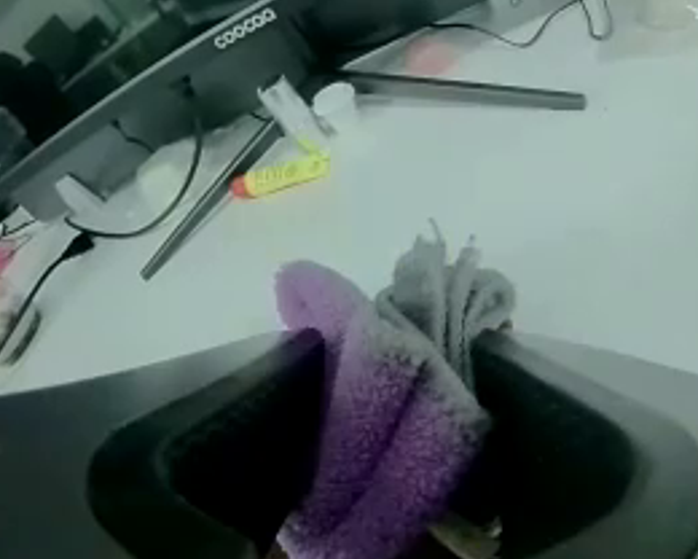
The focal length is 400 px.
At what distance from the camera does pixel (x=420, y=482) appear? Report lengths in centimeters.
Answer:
About 10.0 centimeters from the camera.
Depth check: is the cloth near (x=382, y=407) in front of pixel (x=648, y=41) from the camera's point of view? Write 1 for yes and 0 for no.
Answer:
1
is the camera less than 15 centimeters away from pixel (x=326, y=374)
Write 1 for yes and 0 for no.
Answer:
1
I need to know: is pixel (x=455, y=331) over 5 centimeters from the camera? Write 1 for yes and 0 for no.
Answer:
1
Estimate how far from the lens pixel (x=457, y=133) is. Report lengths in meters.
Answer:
It's about 0.227 meters away.
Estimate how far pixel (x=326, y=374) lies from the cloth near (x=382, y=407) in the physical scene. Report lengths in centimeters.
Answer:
My estimate is 1.9 centimeters.
